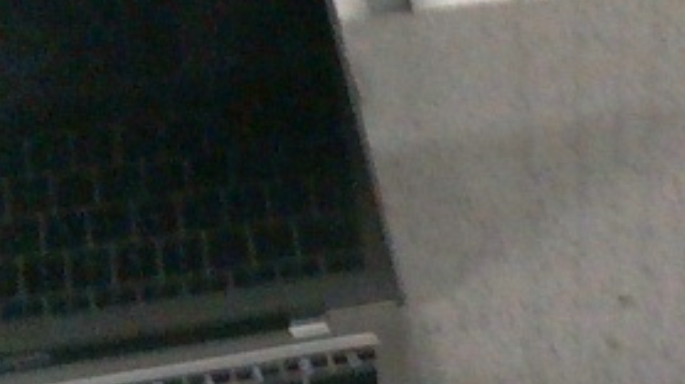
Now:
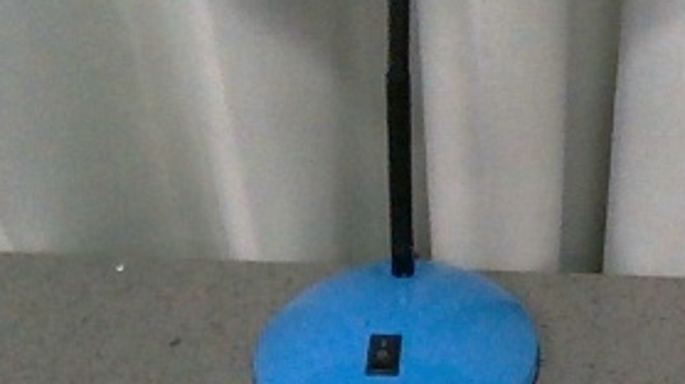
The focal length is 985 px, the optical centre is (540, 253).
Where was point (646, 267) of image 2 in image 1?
out of view
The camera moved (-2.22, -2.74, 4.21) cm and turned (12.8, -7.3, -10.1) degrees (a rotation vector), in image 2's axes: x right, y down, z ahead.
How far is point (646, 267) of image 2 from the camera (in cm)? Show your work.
Same point in image 1: out of view, so can't triangulate
Depth by eye ~ 56.3 cm
